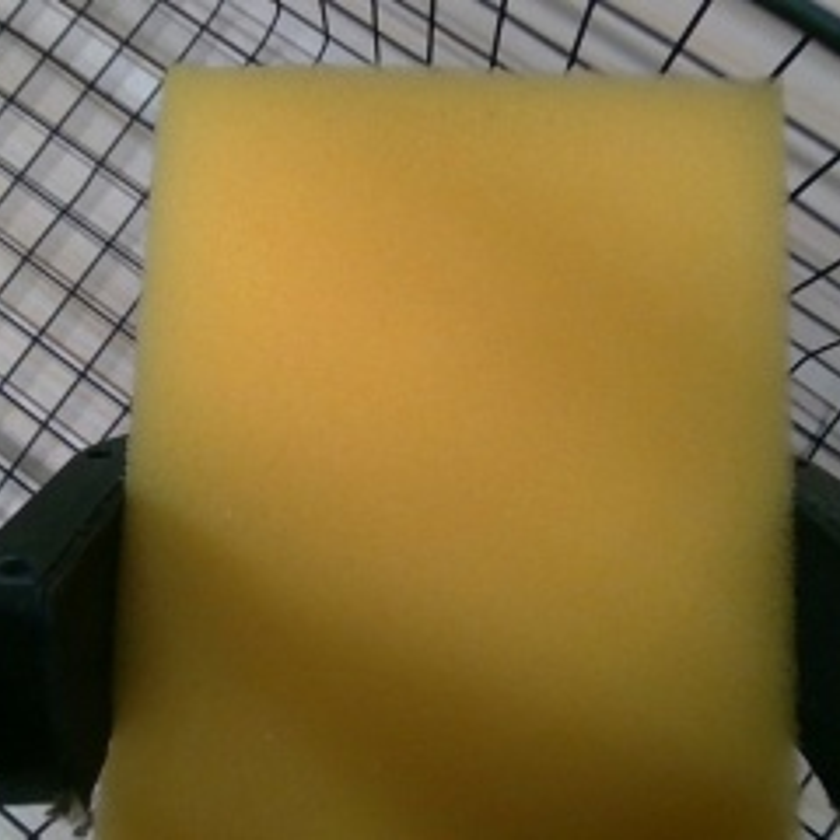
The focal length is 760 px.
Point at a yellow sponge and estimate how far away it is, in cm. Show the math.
Pixel: (453, 645)
Edge pixels: (131, 455), (785, 455)
Span in the image = 785 - 131 = 654 px
Real span ~ 6.0 cm
Depth = focal length * real span / span in the image = 760 * 6.0 / 654 = 7.0 cm
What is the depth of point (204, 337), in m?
0.070
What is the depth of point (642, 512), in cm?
6.9
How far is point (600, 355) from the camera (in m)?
0.069
